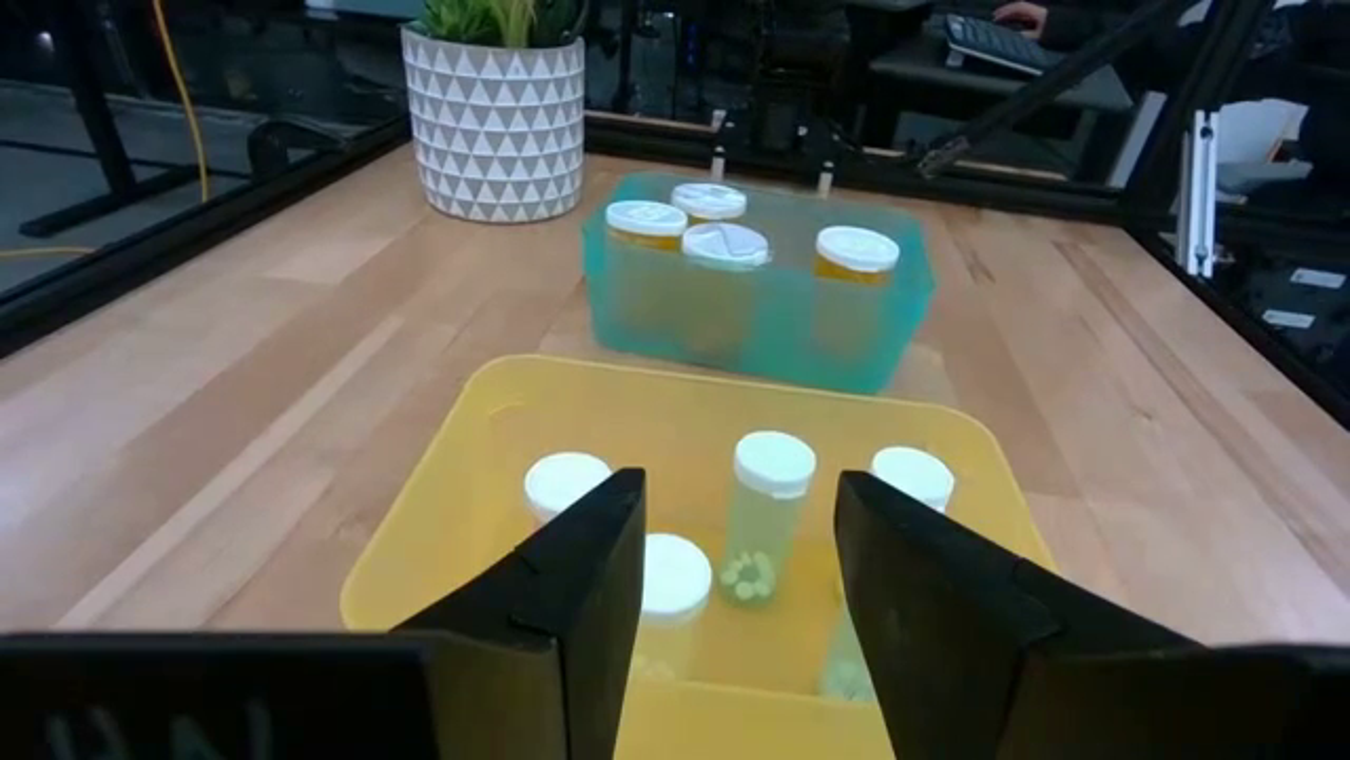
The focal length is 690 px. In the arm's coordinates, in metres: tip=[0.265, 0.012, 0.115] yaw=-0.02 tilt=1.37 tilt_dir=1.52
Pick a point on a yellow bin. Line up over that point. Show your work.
Yellow bin: at (659, 421)
Going straight down, the gripper lands: below the picture
Gap right in the picture ≈ -0.010 m
Gap up in the picture ≈ 0.136 m
Picture right, in the arm's axes = (cos(yaw), sin(yaw)) = (cos(-0.02), sin(-0.02)) = (1.000, -0.020)
Picture up, in the arm's axes = (-sin(yaw), cos(yaw)) = (0.020, 1.000)
Move = gap right × picture right + gap up × picture up = -0.010 × (1.000, -0.020) + 0.136 × (0.020, 1.000) = (-0.007, 0.136) m
Goal = tip + move = (0.265, 0.012) + (-0.007, 0.136) = (0.258, 0.148) m
Length of the move = √((-0.007)² + 0.136²) = 0.136 m
Lined up before moving (within 0.02 m)? 0.136 ≥ 0.02, so no
